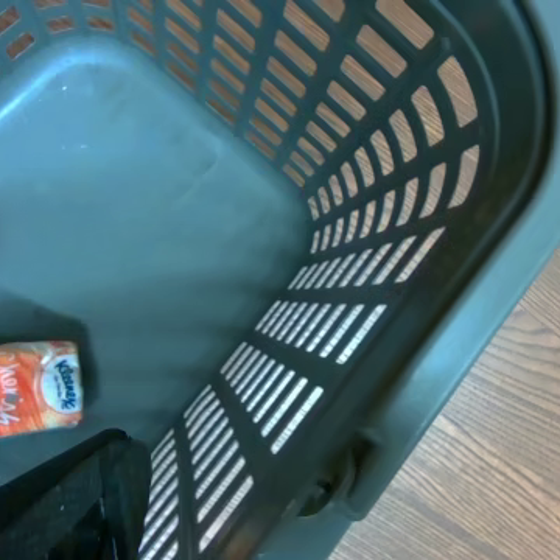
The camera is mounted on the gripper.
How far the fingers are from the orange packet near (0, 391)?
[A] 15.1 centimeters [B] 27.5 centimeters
B
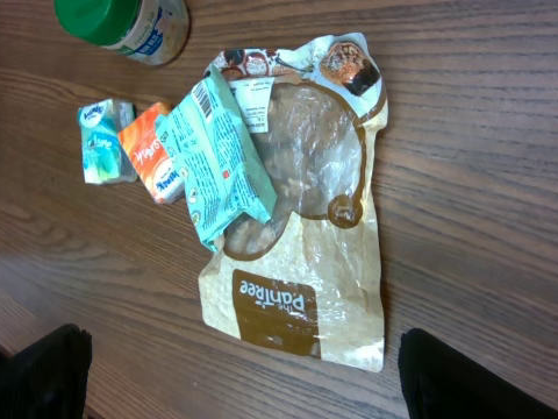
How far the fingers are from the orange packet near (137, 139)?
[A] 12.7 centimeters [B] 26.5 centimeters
B
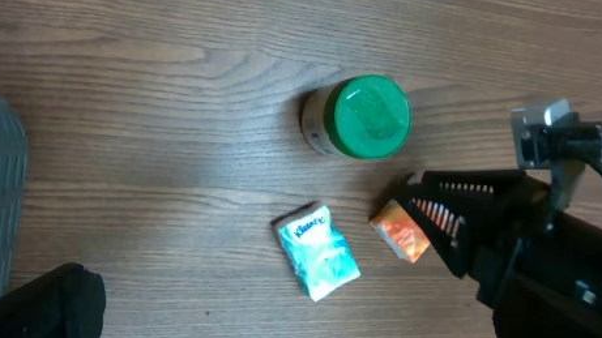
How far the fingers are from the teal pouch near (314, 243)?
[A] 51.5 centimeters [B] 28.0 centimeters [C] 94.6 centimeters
B
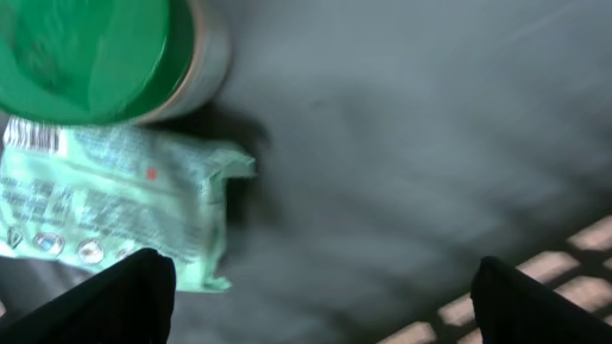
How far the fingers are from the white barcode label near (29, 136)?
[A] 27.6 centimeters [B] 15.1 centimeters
B
